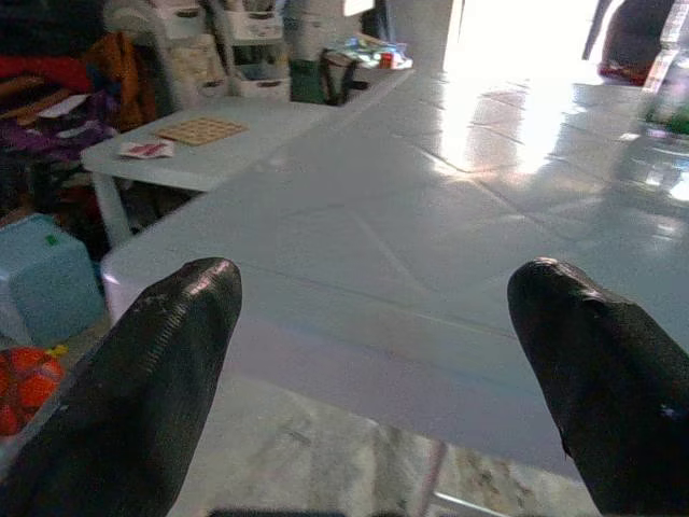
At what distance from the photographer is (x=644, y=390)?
0.205 ft

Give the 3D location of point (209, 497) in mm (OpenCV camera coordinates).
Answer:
(-273, 467, 844)

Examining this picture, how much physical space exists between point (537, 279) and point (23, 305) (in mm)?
1205

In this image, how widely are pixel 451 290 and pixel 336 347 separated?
0.067 m

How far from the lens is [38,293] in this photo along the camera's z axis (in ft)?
3.355

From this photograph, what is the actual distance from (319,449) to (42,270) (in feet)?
2.477

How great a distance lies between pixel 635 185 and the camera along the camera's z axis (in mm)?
336

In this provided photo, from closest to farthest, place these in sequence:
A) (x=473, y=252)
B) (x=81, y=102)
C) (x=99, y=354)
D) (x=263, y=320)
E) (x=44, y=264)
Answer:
(x=99, y=354) < (x=263, y=320) < (x=473, y=252) < (x=44, y=264) < (x=81, y=102)

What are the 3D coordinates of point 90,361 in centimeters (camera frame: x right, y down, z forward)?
(-3.8, 1.5, 6.4)

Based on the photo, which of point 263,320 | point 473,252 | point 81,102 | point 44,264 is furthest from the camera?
point 81,102

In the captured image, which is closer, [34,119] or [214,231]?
[214,231]

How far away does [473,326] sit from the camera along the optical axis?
192 millimetres

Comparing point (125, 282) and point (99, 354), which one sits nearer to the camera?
point (99, 354)

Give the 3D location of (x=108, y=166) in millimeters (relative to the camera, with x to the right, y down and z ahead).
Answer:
(-596, -221, 1075)

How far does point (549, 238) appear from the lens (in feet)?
0.854

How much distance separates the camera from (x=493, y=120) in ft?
1.587

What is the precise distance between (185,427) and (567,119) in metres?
0.549

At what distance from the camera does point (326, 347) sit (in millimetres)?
184

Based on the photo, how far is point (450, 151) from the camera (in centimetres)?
38.6

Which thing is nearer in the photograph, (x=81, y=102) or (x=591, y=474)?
(x=591, y=474)

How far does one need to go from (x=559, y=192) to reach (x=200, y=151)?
100.3 centimetres

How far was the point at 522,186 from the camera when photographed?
1.055 ft

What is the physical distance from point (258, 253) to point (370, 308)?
7.4 centimetres
